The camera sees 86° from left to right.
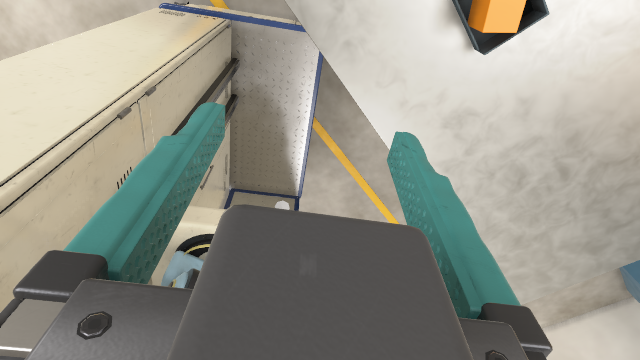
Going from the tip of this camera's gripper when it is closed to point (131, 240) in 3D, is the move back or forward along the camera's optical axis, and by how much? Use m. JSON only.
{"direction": "back", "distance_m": 0.084}

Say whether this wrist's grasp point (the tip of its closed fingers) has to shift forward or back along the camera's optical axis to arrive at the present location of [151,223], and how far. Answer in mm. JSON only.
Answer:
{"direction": "back", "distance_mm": 77}

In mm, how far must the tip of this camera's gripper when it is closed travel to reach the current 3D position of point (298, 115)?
1277

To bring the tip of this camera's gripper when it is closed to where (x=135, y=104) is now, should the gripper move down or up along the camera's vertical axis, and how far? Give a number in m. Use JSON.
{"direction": "up", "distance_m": 0.100}

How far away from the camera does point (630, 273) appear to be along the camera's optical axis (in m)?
2.040

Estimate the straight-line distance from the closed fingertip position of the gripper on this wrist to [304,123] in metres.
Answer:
1.290

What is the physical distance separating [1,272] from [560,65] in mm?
936

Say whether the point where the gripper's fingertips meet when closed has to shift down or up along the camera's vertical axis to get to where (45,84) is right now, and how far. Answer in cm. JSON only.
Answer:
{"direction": "up", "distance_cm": 12.5}

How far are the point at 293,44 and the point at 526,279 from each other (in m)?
1.109

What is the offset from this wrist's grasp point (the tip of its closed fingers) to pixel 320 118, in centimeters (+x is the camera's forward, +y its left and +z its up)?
(143.1, -0.7, 26.3)

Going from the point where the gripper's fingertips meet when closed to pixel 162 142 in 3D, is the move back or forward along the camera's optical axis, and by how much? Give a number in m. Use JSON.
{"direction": "back", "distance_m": 0.046}

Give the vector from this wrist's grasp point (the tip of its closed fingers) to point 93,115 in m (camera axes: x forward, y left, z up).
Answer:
(0.310, 0.309, 0.067)

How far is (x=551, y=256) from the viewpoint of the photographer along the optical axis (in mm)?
1006

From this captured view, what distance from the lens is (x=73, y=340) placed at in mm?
51

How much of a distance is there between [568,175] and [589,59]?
28.8cm

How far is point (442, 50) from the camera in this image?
68.4 cm

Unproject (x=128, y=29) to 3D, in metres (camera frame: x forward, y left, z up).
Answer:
(0.870, 0.485, 0.381)

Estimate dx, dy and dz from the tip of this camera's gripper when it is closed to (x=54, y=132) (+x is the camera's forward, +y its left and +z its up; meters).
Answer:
(0.257, 0.323, 0.036)

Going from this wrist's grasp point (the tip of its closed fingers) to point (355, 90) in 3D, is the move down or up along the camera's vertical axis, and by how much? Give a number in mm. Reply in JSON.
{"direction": "up", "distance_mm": 167}

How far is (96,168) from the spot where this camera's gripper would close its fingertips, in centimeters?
42.2
